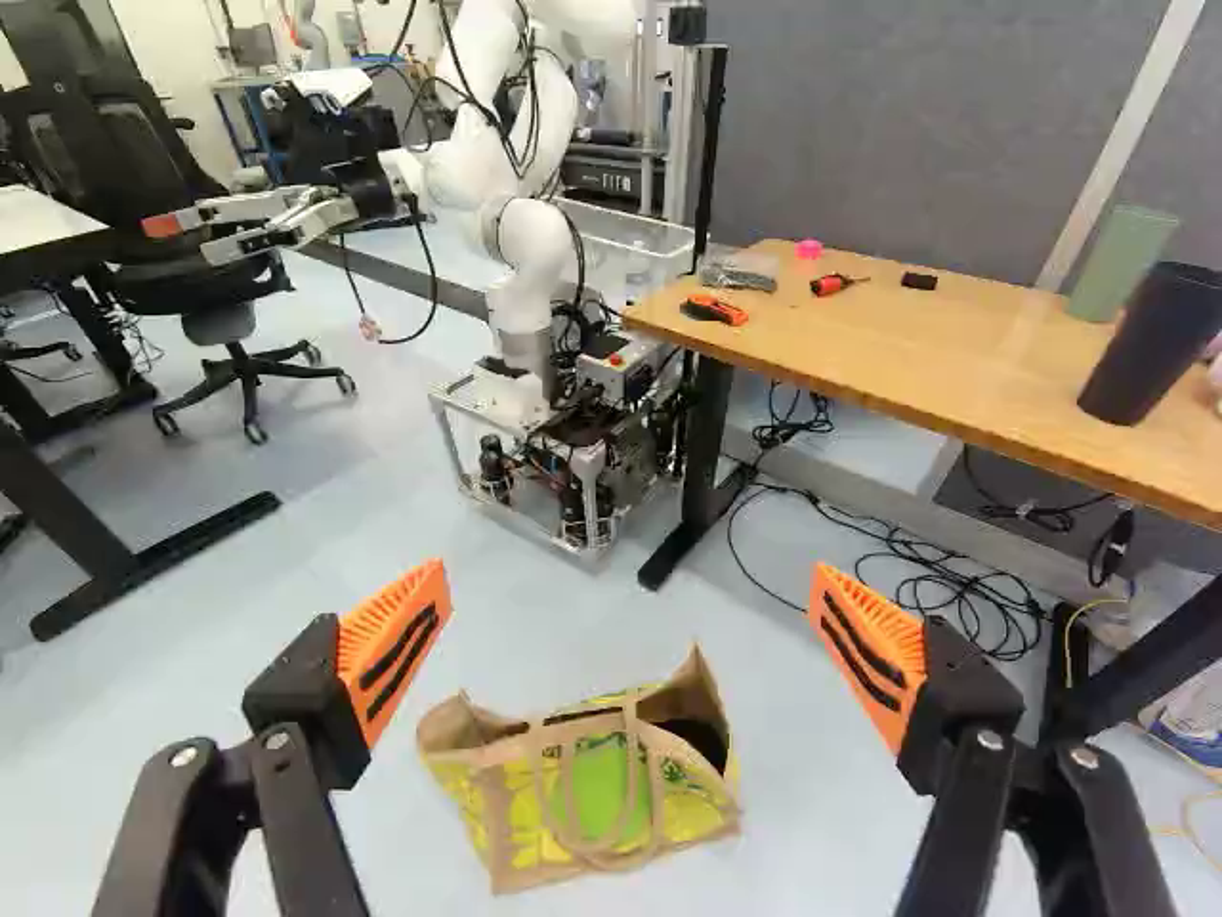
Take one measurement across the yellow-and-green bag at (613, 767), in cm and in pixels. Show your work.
Physical size ≈ 46.2 cm
Edge pixels: (452, 801), (733, 742)
Size in the image = √((733 − 452)² + (801 − 742)²) = 287 px
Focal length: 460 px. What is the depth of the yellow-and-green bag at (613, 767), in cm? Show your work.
Distance = focal length × physical size ÷ size in the image = 460 × 46.2 ÷ 287 = 74.0 cm
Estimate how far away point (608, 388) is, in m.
1.068
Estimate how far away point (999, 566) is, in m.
1.252
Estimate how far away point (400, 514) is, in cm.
140.3
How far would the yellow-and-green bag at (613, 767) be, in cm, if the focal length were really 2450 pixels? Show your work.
Distance = focal length × physical size ÷ size in the image = 2450 × 46.2 ÷ 287 = 394.4 cm
